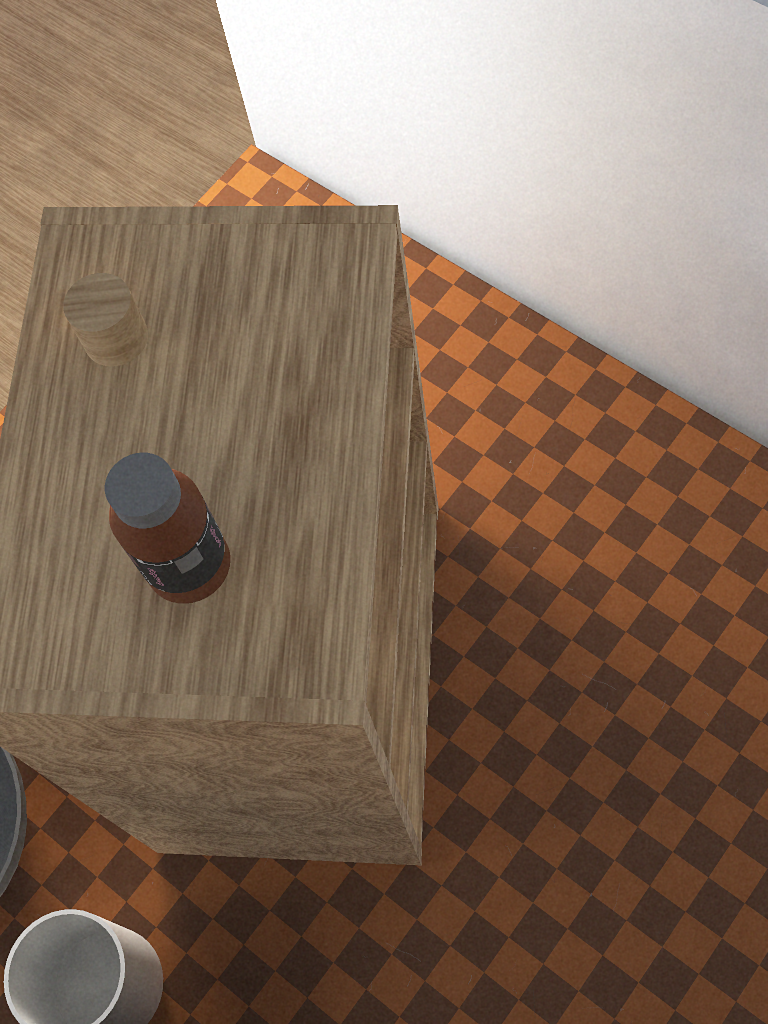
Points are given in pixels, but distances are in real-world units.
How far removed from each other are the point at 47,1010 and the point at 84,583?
43.0 cm

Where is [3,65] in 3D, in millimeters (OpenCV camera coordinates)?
(-635, -745, 2239)

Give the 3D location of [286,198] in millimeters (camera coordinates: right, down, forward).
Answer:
(-90, -289, 1236)

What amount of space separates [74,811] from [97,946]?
0.338 feet

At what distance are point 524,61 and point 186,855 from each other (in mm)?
622

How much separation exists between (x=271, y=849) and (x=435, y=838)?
0.123 meters

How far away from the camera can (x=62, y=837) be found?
1.018m

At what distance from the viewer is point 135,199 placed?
6.900 ft

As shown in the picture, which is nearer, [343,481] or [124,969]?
[343,481]

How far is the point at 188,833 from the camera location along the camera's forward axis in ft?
3.008

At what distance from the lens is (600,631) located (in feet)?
3.424

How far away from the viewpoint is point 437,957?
958 millimetres

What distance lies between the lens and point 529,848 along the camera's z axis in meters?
0.983

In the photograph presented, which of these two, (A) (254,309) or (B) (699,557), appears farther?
(B) (699,557)

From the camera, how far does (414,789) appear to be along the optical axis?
996 mm

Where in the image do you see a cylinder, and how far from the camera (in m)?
(106,319), 0.673 m

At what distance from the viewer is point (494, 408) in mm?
1130

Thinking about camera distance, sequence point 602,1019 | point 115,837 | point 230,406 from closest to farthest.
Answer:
point 230,406
point 602,1019
point 115,837
